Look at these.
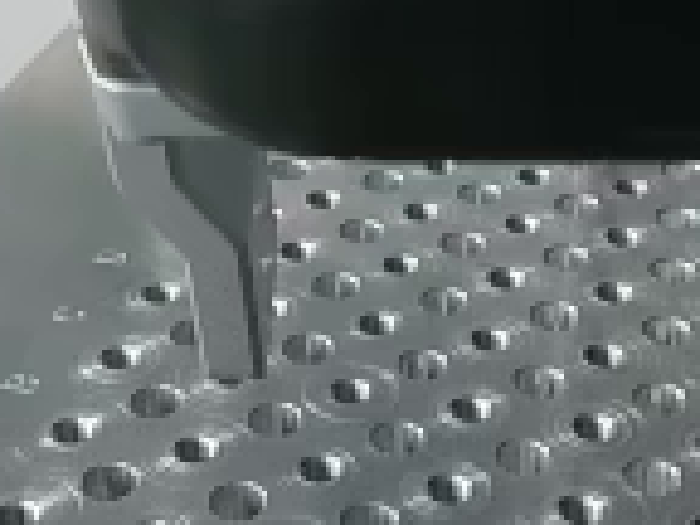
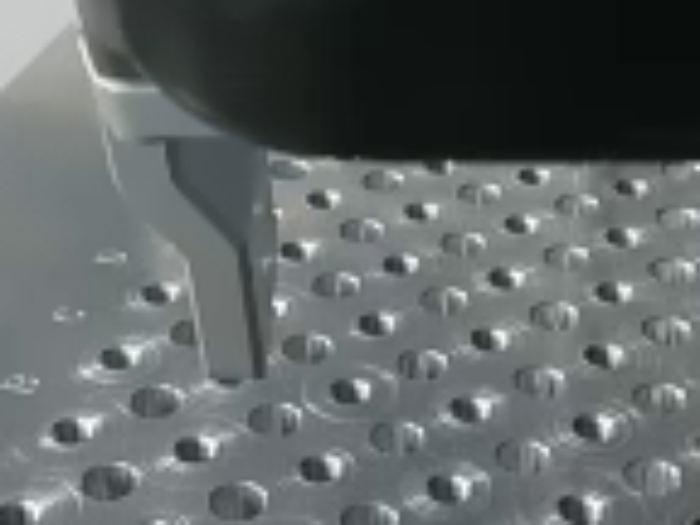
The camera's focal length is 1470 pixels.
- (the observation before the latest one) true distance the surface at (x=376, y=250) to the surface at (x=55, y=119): 8.7 cm.
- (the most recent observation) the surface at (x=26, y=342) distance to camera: 25.4 cm.
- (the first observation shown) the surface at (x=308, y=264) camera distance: 27.5 cm.
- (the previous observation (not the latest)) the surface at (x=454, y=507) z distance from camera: 21.8 cm.
